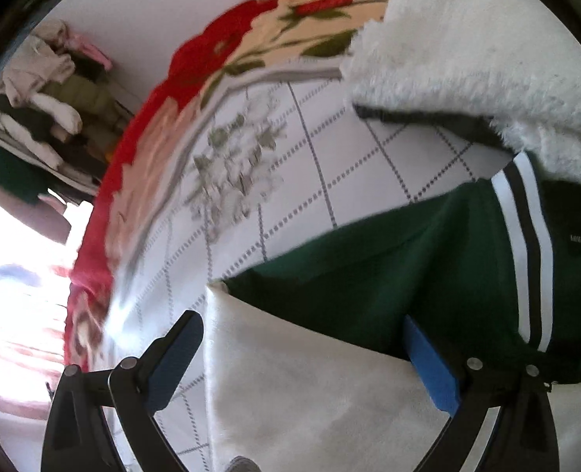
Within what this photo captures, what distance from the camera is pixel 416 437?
0.274 feet

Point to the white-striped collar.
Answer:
[525, 251]

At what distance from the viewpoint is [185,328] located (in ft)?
0.306

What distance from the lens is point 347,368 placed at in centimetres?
10.3

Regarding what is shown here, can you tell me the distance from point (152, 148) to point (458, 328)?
481 mm

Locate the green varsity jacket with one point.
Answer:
(376, 282)

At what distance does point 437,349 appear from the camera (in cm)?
7.2

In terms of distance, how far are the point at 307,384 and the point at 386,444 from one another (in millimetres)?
60

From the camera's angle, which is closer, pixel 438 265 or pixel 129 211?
pixel 438 265

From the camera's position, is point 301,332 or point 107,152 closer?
point 301,332

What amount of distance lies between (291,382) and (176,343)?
63 mm

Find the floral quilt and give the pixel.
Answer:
(259,165)

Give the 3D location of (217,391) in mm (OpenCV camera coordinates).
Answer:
(-44, 92, 118)

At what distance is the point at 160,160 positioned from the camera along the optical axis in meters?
0.339

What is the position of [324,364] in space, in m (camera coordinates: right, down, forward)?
(0.016, 0.063, 0.106)

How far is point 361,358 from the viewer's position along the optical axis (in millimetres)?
102

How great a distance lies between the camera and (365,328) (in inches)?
4.49

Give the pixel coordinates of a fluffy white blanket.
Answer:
[494, 63]

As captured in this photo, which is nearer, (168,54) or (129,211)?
(129,211)

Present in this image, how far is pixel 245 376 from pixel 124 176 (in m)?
0.451

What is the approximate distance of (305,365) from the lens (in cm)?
10.9
